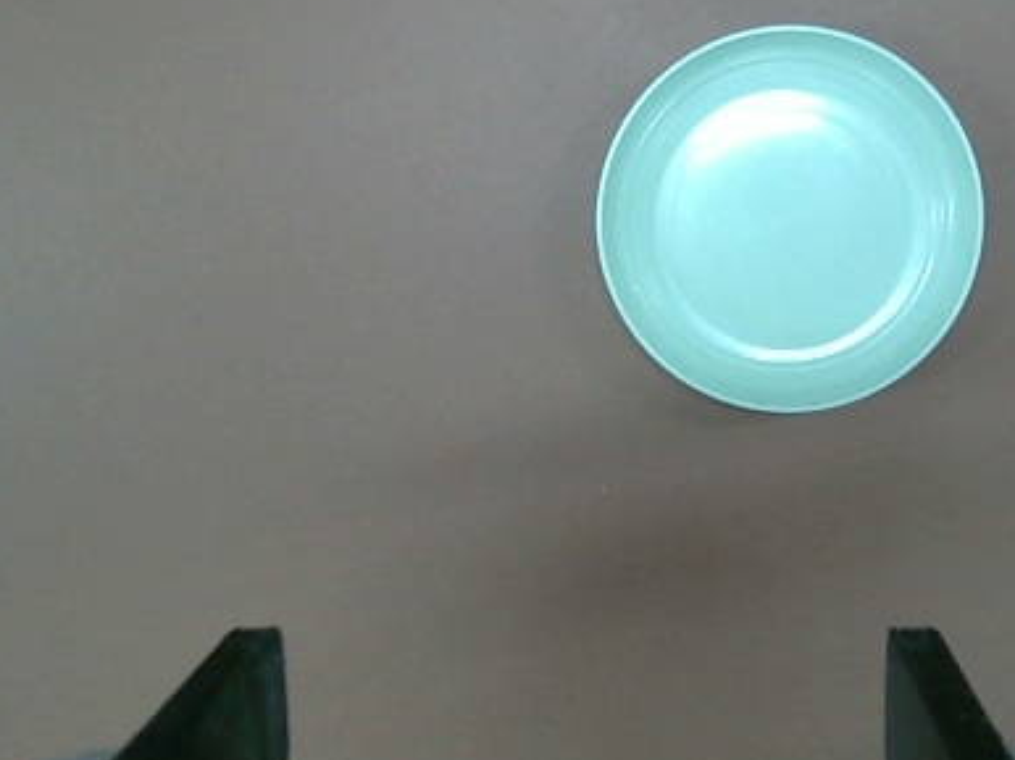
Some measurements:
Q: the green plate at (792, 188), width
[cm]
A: 19.5 cm
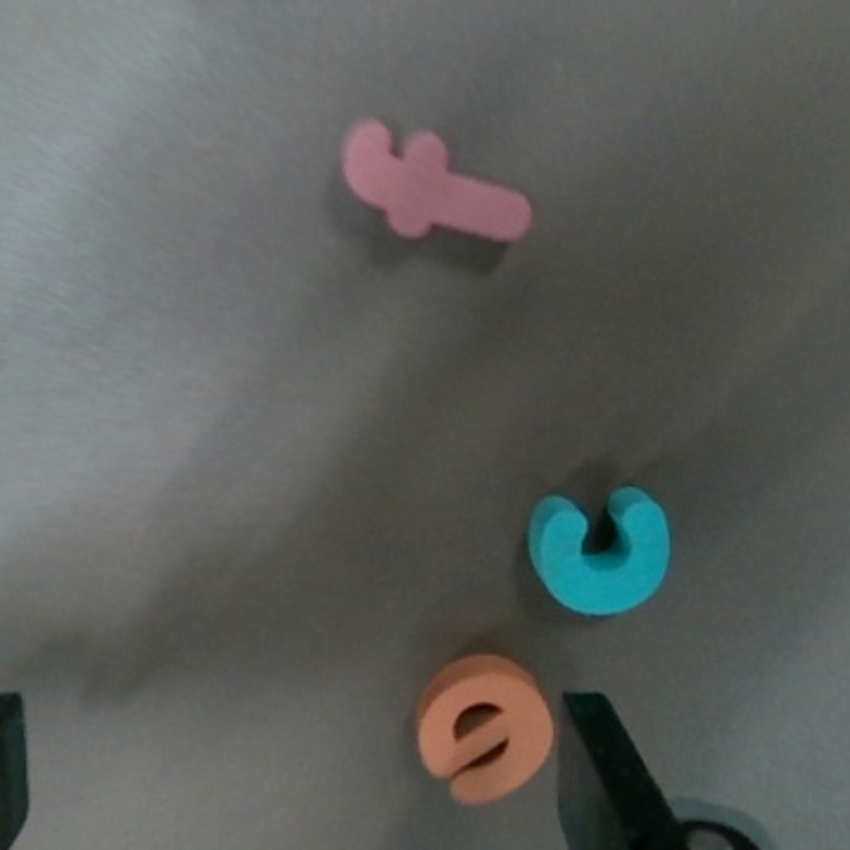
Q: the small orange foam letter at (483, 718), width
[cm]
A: 2.7 cm
